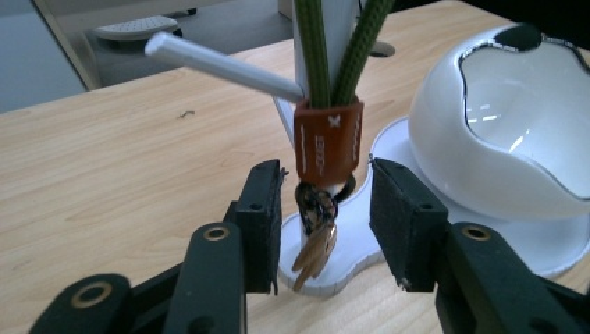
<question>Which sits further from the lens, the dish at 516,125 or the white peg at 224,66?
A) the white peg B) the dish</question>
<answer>B) the dish</answer>
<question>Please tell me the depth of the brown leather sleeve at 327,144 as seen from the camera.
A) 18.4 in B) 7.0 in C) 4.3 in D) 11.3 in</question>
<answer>C) 4.3 in</answer>
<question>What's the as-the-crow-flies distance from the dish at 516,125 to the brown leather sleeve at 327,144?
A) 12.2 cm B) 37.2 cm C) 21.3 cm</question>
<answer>C) 21.3 cm</answer>
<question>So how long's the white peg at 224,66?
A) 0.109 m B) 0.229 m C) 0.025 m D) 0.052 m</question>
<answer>D) 0.052 m</answer>
